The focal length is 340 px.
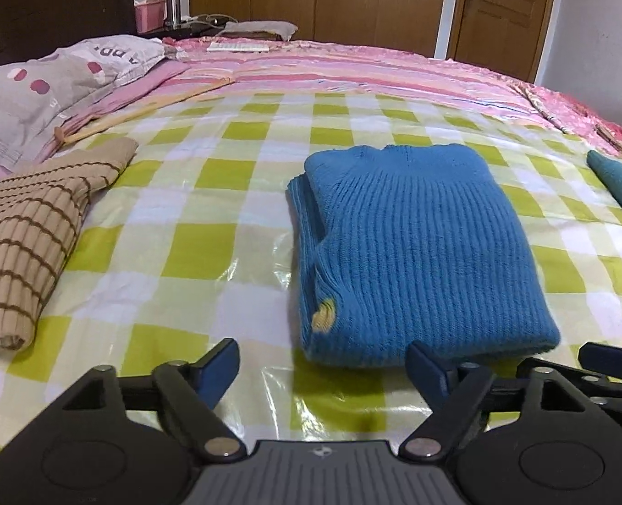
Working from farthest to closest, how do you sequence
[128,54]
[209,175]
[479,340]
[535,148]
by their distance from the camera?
[128,54] > [535,148] > [209,175] > [479,340]

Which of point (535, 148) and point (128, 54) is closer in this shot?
point (535, 148)

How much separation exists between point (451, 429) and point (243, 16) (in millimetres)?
2418

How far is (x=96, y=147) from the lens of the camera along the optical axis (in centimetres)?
35.0

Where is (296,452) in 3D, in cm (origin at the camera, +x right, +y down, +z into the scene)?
(-0.3, 3.8, 5.8)

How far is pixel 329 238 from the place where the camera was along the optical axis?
21.6cm

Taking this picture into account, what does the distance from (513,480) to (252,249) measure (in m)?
0.24

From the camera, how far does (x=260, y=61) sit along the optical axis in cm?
82.1

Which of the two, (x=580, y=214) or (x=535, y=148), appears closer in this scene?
(x=580, y=214)

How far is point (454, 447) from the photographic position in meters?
0.06

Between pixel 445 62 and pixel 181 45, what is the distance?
3.197 feet

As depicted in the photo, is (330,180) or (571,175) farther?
(571,175)

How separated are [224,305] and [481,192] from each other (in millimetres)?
223

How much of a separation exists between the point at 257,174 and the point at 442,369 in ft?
0.94

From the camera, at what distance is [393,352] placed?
172 mm

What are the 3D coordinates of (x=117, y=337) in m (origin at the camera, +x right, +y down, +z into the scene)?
(-0.130, 0.055, 0.197)

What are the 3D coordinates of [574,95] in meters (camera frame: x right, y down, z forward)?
(2.065, -1.281, 1.893)

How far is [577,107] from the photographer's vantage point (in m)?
0.92

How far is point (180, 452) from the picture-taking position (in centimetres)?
5.4

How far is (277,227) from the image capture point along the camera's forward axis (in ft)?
0.93

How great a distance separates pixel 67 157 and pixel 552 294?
54.2 cm

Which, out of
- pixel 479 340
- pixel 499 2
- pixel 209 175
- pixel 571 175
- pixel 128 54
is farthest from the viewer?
pixel 499 2

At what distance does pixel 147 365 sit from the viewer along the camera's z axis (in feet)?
0.61
